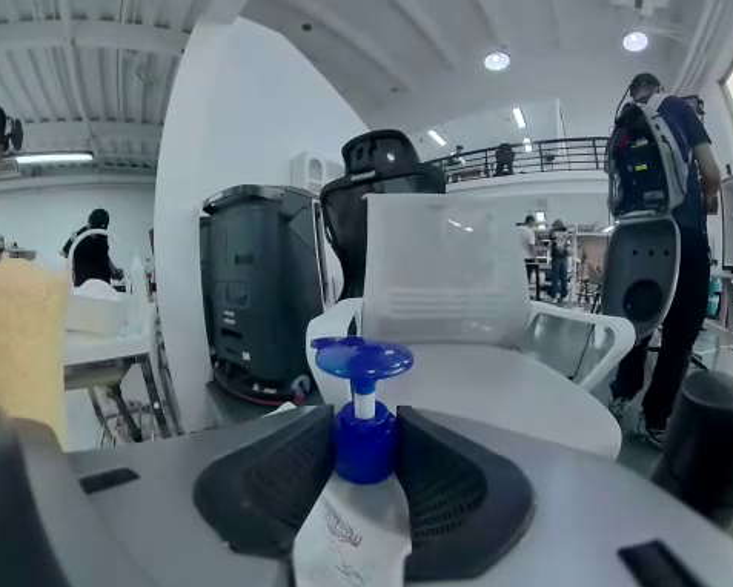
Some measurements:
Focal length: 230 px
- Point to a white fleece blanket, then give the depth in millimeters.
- I'd need a view that shows the white fleece blanket, and this one doesn't.
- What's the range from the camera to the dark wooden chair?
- The camera can't see the dark wooden chair from here.
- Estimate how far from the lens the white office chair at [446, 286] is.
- In this image, the depth of the white office chair at [446, 286] is roughly 611 millimeters.
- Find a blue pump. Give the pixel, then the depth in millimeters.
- [363, 361], 89 millimeters
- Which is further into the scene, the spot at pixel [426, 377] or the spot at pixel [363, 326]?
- Of the spot at pixel [426, 377] and the spot at pixel [363, 326], the one sitting further away is the spot at pixel [363, 326].
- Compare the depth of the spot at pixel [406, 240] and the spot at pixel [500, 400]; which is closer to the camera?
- Between the spot at pixel [406, 240] and the spot at pixel [500, 400], the one that comes first in depth is the spot at pixel [500, 400].
